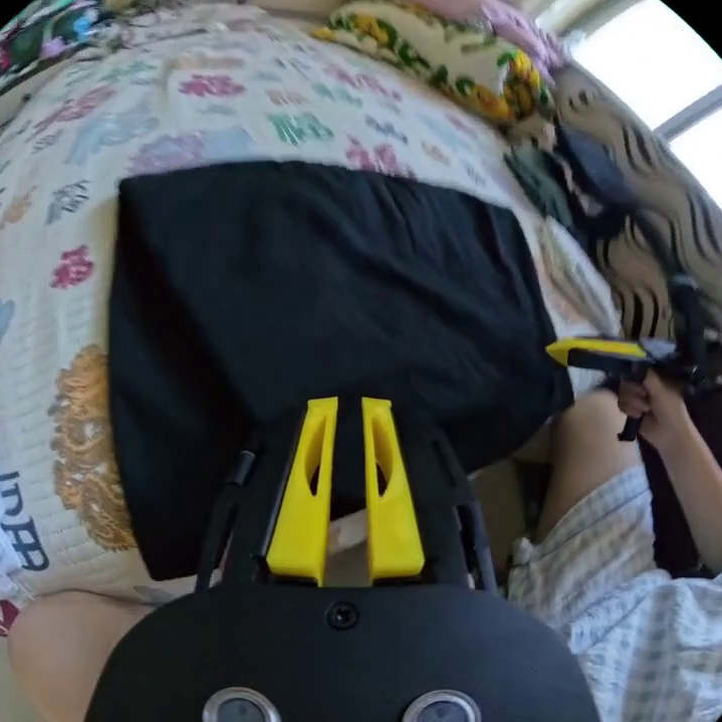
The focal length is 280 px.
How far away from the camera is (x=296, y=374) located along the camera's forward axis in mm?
229

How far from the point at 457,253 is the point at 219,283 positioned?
0.304m

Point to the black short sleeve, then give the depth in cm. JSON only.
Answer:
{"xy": [317, 304], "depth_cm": 25.5}

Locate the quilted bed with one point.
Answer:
(66, 326)

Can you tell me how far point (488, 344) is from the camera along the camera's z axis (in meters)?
0.333

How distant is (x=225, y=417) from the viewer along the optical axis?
0.199 m

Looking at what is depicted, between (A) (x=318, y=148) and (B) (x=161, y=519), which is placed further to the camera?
(A) (x=318, y=148)

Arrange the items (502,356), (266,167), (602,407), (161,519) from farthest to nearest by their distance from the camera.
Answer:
1. (602,407)
2. (502,356)
3. (266,167)
4. (161,519)

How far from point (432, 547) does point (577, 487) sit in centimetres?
46.6

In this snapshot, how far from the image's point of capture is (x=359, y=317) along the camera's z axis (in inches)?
10.57

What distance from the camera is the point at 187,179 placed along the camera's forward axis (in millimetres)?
235

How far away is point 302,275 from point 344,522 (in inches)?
8.93

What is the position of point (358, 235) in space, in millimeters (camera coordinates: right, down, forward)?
(-1, -142, 305)

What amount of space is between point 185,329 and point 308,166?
0.248 metres

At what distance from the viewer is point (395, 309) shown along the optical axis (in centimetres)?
28.9

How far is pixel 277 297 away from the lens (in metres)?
0.242

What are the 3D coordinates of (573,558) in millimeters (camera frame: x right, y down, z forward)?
(271, 234, 234)

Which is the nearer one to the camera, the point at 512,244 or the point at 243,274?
the point at 243,274

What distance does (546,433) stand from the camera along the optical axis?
19.96 inches
